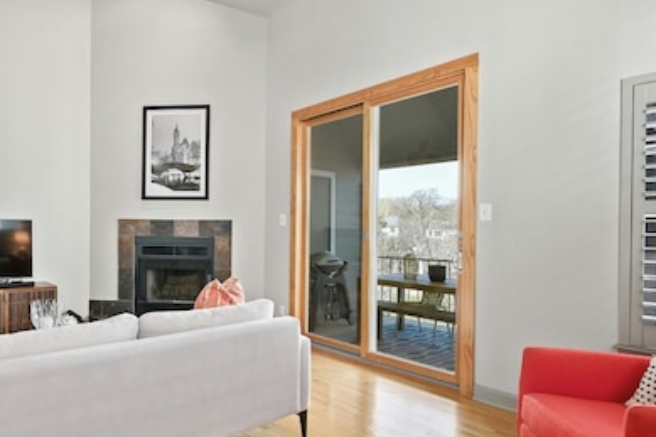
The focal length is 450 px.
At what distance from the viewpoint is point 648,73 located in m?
2.82

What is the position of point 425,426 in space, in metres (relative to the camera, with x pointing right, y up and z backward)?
(0.56, -1.25, -2.85)

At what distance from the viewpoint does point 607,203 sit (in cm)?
292

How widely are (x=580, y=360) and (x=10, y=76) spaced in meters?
4.80

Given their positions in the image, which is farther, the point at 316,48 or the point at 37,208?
the point at 316,48

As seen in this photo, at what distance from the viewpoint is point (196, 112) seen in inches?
199

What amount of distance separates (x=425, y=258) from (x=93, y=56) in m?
4.04

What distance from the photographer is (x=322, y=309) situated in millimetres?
4842

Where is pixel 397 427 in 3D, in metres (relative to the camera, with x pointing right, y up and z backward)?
(0.39, -1.25, -2.78)

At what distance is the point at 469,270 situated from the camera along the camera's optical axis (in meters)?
3.51

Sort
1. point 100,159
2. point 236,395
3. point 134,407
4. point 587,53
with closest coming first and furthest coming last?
point 134,407 < point 236,395 < point 587,53 < point 100,159

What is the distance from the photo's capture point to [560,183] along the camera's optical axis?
3107 millimetres

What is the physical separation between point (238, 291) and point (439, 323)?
184 centimetres

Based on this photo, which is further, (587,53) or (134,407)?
(587,53)

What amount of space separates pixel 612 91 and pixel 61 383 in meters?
3.20

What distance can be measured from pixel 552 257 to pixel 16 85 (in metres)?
4.62

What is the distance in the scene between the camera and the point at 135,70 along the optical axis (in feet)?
16.0

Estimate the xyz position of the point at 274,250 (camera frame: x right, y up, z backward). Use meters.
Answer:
(-0.65, -0.37, -5.17)

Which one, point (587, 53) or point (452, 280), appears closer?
point (587, 53)

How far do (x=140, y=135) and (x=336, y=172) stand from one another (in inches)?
88.3

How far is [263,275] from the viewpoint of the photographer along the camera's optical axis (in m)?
5.28

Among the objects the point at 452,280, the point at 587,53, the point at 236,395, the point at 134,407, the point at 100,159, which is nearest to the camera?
the point at 134,407

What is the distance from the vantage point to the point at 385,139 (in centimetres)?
424
